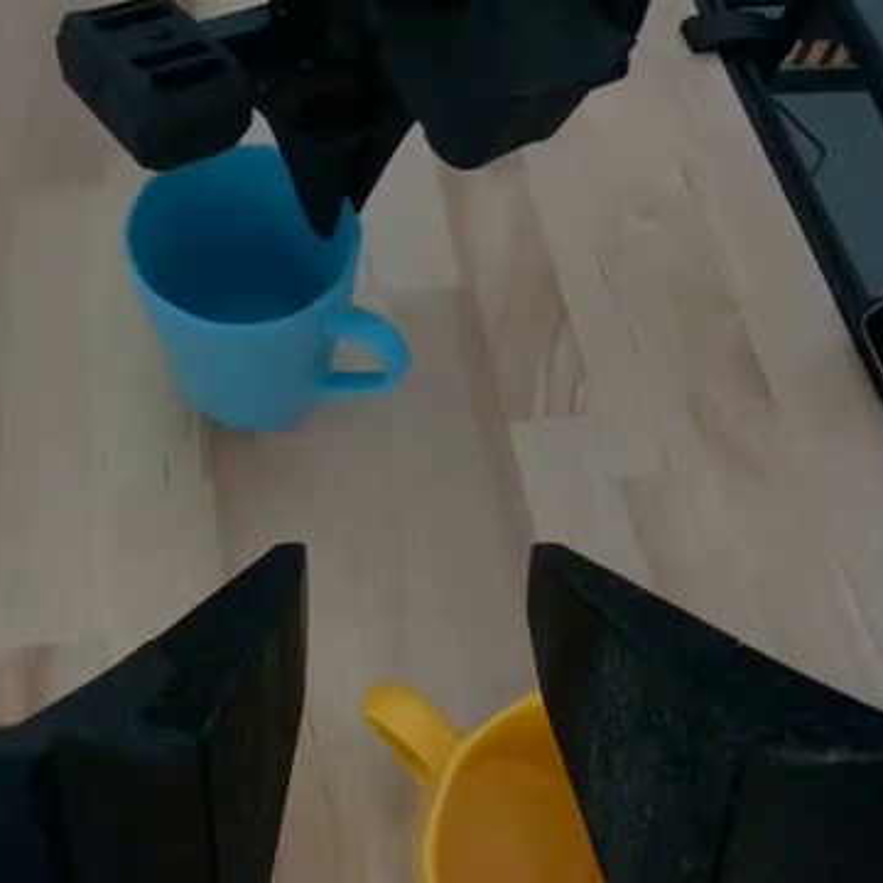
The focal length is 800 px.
the depth move for the blue mug at 246,280 to reach the yellow handle at 415,732, relative to the camera, is closer
compared to the cup at 504,835, the blue mug at 246,280 is more to the left in this shot.
direction to move the blue mug at 246,280 to reach the yellow handle at 415,732, left or right: right
For the yellow handle at 415,732 versus the blue mug at 246,280 in the camera frame, the vertical direction is down.
Toward the cup at 504,835, the blue mug at 246,280 must move in the image in this vertical direction: down.
